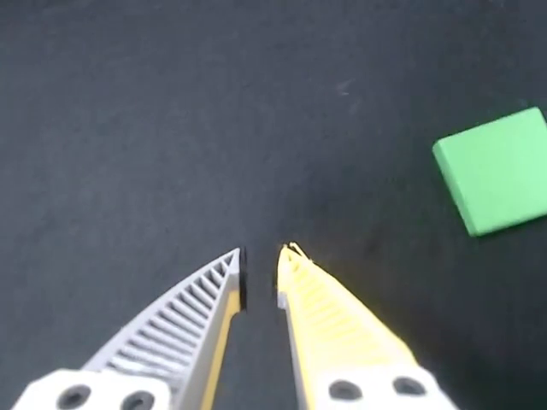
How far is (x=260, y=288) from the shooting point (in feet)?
0.490

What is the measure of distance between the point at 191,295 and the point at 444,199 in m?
0.097

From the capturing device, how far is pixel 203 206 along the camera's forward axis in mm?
157

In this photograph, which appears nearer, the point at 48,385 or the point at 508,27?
the point at 48,385

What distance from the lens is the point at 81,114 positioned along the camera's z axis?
0.171m

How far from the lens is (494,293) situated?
0.137 m

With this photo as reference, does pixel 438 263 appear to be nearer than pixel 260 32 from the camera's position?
Yes

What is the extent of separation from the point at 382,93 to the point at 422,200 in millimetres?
44

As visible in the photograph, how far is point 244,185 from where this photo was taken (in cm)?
15.5

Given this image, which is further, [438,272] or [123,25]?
[123,25]

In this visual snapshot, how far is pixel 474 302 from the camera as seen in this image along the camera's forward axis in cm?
13.8

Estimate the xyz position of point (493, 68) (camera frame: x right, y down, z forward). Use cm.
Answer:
(8.5, -4.9, 14.5)

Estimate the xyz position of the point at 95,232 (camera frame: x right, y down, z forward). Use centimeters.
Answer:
(-7.0, 1.4, 16.3)

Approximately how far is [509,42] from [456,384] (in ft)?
0.414

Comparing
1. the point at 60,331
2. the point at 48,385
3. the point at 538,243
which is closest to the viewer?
the point at 48,385

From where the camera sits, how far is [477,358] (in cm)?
13.6

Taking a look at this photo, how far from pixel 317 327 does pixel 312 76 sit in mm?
101

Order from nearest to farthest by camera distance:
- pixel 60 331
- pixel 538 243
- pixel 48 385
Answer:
pixel 48 385, pixel 538 243, pixel 60 331

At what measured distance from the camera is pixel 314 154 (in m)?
0.152

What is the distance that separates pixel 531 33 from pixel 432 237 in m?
0.085

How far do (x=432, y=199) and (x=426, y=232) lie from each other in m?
0.012

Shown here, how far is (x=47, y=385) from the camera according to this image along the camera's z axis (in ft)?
0.235

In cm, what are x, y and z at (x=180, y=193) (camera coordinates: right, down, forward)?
(-3.4, -0.3, 15.9)
